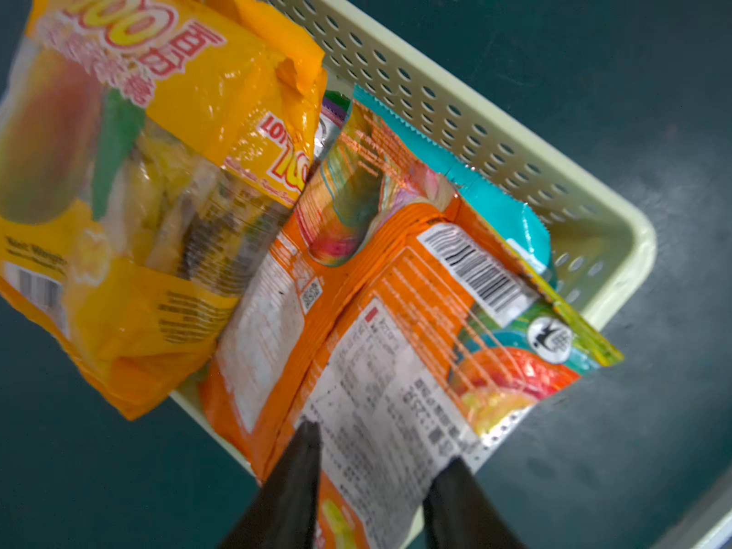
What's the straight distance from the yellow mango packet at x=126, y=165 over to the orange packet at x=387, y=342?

~4.4 inches.

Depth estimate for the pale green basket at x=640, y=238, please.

~4.7 inches.

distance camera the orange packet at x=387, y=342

~3.5 inches.

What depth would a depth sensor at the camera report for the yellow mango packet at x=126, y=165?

~4.5 inches.

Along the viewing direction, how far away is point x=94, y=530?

~12.5 inches.

